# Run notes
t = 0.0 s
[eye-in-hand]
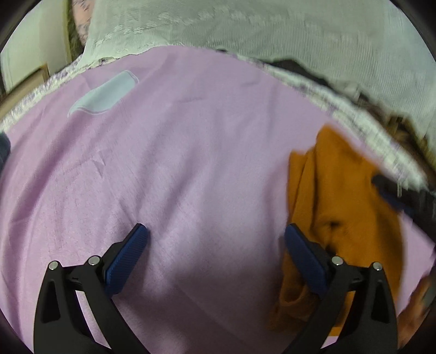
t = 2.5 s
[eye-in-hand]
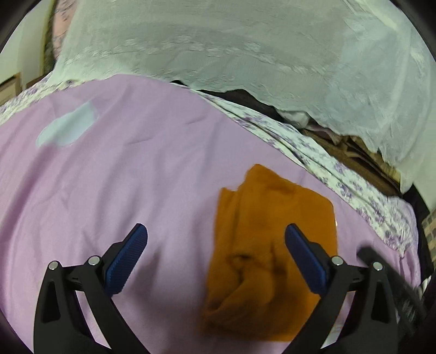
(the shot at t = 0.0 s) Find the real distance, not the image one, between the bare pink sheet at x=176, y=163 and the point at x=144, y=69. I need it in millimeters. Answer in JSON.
{"estimate_mm": 292}

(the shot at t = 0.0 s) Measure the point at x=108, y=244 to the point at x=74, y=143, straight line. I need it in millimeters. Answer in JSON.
{"estimate_mm": 143}

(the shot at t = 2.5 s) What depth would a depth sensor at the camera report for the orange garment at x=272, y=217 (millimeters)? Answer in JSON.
{"estimate_mm": 169}

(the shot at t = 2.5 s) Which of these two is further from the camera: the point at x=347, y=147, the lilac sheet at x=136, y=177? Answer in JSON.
{"estimate": "point at x=347, y=147"}

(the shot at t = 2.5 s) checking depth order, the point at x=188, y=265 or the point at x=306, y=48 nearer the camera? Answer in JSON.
{"estimate": "point at x=188, y=265"}

